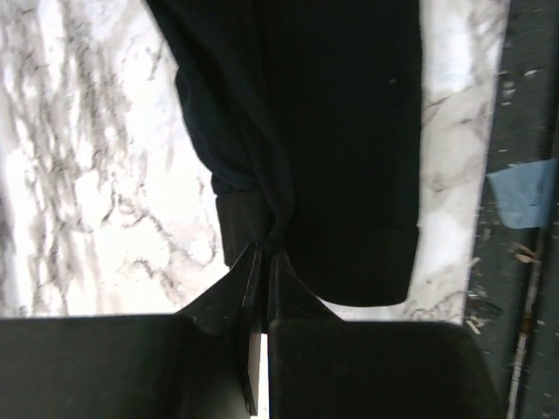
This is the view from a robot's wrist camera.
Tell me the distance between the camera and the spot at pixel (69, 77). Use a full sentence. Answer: From the lens, the spot at pixel (69, 77) is about 9.8 inches away.
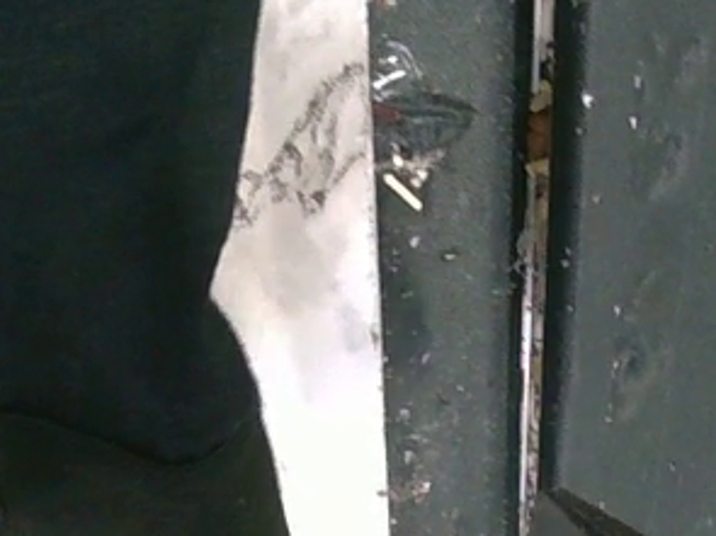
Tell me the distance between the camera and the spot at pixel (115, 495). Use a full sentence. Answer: From the lens, the spot at pixel (115, 495) is about 5.6 inches away.
